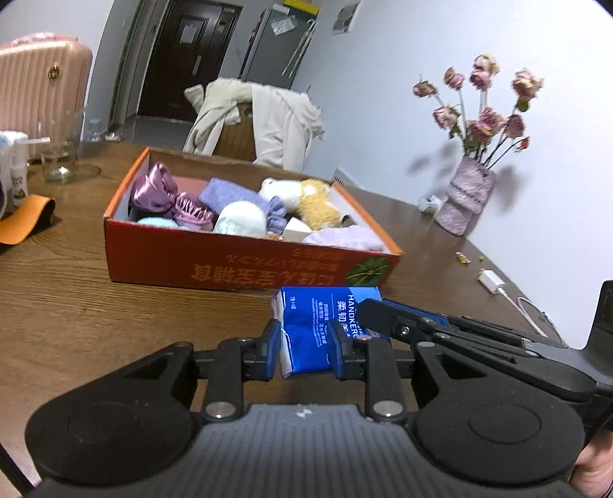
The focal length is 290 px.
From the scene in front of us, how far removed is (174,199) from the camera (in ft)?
1.029

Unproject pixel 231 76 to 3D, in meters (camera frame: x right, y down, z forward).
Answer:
(-1.157, -2.802, 3.749)

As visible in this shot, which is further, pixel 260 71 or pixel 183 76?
pixel 183 76

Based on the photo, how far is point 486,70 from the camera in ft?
1.762

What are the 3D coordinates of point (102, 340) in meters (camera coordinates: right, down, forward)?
(-0.163, 0.068, 0.181)

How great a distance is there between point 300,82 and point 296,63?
326mm

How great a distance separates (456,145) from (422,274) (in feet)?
2.269

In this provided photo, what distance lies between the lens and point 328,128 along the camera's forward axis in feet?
6.041

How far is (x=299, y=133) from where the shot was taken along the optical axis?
111.3 centimetres

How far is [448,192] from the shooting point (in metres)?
0.782

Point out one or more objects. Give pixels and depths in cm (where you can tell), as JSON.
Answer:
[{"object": "plush toys", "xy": [303, 199], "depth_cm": 43.8}, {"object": "orange cardboard box", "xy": [238, 264], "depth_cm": 26.6}, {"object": "brown wooden tabletop", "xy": [77, 307], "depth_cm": 19.2}, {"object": "blue plastic-wrapped tissue pack", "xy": [307, 330], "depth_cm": 15.5}, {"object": "pink suitcase", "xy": [38, 88]}]

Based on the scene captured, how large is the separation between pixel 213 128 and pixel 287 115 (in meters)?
0.304

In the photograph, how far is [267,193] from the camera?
0.422 m

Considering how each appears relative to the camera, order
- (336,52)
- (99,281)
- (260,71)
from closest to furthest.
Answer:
(99,281) < (336,52) < (260,71)

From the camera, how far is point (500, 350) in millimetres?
104

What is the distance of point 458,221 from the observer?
2.585 ft

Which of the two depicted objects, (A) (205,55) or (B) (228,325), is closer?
(B) (228,325)

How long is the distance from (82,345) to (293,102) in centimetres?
115.4
